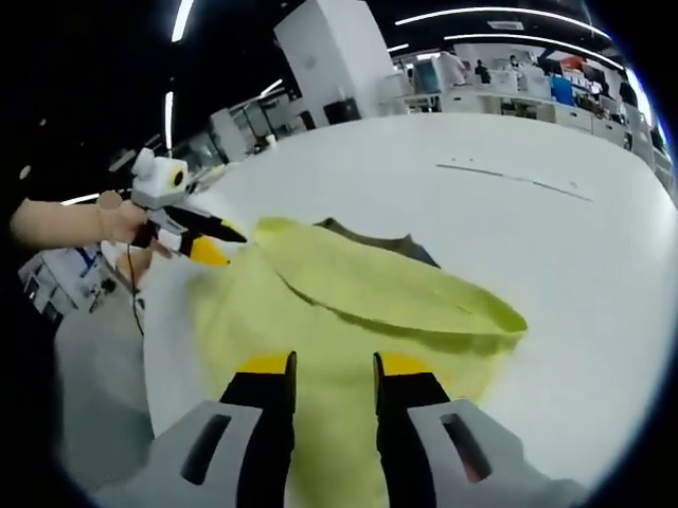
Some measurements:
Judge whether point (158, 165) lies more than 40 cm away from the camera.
no
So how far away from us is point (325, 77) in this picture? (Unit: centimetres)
roughly 226.3 cm
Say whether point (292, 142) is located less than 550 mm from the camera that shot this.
no
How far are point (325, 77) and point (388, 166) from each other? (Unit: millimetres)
roughly 2845 mm
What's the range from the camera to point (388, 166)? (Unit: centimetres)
roughly 40.4 cm
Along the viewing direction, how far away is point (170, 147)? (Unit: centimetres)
roughly 406.7 cm
